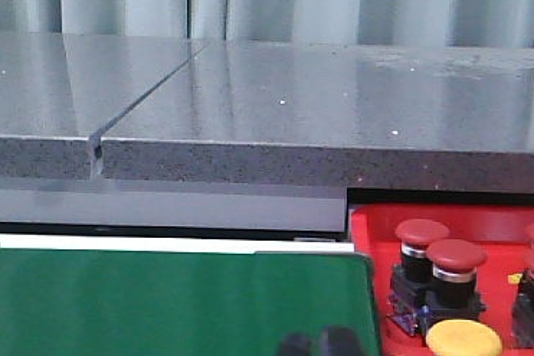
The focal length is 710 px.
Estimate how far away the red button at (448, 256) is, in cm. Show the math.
Actual span ≈ 3.7 cm
Opposite edges: (428, 256), (485, 256)
Apparent span = 485 - 428 = 57 px
Depth = focal length * actual span / apparent span = 710 * 3.7 / 57 = 46.1 cm
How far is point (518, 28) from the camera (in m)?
1.240
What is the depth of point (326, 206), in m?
0.654
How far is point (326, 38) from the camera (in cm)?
125.4
